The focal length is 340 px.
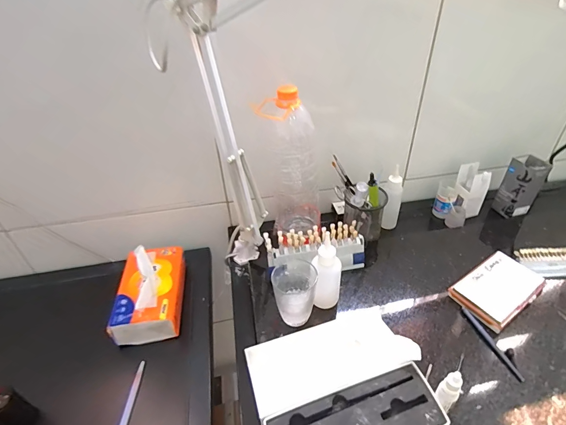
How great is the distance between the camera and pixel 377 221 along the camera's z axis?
2.237ft

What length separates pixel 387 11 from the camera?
2.772 feet

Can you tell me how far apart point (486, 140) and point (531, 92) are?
146 millimetres

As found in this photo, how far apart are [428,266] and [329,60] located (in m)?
0.575

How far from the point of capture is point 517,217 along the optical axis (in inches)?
29.08

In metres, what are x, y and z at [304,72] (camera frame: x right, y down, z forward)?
(0.058, -0.351, 0.851)

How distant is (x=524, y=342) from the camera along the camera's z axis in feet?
1.588

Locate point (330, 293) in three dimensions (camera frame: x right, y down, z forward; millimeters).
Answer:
(79, 129, 541)

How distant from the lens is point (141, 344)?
2.021 feet

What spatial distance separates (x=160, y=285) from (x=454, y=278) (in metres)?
0.524

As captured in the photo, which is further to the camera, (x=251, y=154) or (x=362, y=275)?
(x=251, y=154)

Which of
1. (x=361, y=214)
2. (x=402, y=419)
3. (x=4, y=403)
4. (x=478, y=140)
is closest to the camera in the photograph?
(x=402, y=419)

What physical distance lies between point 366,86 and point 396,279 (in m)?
0.620

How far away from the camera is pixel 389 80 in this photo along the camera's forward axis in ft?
3.240

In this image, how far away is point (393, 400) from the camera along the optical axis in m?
0.418

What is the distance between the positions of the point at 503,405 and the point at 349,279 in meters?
0.286

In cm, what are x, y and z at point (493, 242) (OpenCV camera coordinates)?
(44.7, 6.3, 68.0)

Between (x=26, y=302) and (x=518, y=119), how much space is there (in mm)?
1197

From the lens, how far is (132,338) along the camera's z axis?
0.607m

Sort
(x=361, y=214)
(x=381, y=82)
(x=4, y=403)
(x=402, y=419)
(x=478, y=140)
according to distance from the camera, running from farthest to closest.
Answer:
1. (x=381, y=82)
2. (x=478, y=140)
3. (x=361, y=214)
4. (x=4, y=403)
5. (x=402, y=419)

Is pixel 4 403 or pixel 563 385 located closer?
pixel 563 385

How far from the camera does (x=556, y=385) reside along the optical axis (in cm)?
43.3

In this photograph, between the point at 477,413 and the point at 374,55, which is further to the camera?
the point at 374,55
